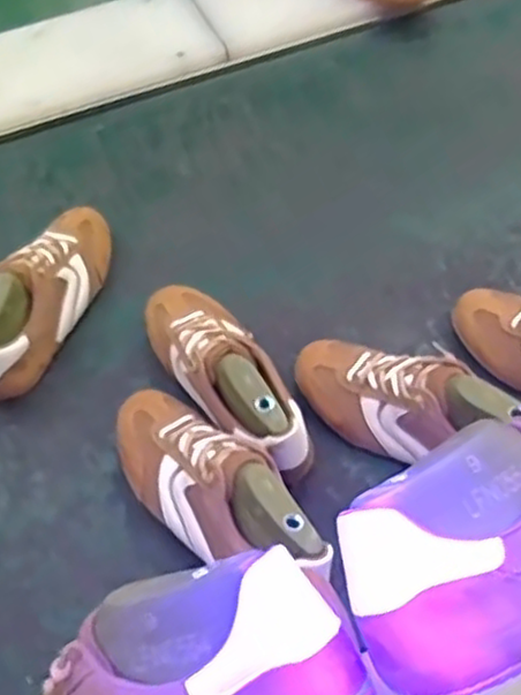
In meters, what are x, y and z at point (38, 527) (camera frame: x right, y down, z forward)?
(-0.204, 0.165, 0.710)

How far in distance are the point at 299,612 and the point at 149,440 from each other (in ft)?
1.319

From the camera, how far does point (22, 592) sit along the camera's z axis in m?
0.683

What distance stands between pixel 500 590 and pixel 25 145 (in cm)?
100.1

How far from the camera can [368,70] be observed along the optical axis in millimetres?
1156

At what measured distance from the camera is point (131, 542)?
2.284ft

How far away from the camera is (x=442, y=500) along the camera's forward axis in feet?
1.092

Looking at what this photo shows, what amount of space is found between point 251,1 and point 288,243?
21.52 inches

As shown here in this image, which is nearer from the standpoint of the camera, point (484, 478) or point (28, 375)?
point (484, 478)

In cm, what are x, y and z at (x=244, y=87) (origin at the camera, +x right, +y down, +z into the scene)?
(-2.3, -38.8, 112.4)

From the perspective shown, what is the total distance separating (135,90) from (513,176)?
0.574 meters

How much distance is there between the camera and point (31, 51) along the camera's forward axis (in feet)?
3.887

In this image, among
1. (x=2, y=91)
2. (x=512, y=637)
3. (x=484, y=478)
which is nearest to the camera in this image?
(x=512, y=637)

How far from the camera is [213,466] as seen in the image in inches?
24.96

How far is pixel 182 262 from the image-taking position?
0.908 meters

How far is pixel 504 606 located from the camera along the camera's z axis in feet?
1.008

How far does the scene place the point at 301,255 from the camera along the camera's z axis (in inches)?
35.46

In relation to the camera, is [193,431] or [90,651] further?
[193,431]

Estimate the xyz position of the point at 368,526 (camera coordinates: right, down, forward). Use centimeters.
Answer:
(4.5, 7.5, 32.3)

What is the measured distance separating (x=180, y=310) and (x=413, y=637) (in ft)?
1.809

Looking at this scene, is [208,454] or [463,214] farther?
[463,214]

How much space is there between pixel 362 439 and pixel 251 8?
819mm

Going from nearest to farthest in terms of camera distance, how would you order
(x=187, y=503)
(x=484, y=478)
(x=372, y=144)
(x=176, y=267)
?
(x=484, y=478) < (x=187, y=503) < (x=176, y=267) < (x=372, y=144)
